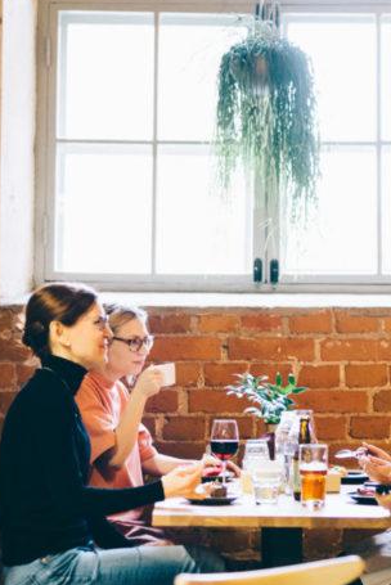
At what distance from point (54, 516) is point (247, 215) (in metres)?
1.81

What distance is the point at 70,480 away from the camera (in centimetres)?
377

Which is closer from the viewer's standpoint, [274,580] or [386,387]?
[274,580]

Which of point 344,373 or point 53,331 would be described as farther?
point 344,373

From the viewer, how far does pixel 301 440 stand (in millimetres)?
4503

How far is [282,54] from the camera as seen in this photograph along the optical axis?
15.8 ft

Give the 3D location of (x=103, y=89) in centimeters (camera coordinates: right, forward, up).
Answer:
(-35, 526, 78)

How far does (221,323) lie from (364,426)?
625 millimetres

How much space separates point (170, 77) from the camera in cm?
522

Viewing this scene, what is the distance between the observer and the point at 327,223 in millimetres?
5150

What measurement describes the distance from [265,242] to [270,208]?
0.13 meters

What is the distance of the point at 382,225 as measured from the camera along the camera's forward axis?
205 inches

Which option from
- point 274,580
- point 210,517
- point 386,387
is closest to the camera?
point 274,580

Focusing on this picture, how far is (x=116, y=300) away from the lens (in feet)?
16.6

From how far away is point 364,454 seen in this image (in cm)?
393

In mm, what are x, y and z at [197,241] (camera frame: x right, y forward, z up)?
(8, 5204, 197)

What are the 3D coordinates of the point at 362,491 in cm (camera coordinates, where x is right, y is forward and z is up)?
(49, 401, -59)

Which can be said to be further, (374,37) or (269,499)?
(374,37)

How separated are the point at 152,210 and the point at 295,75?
0.79m

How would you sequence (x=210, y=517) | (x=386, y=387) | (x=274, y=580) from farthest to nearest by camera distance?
(x=386, y=387), (x=210, y=517), (x=274, y=580)

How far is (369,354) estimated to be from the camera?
4829 millimetres

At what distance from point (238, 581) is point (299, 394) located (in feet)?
6.94

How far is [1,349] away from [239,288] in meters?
0.94
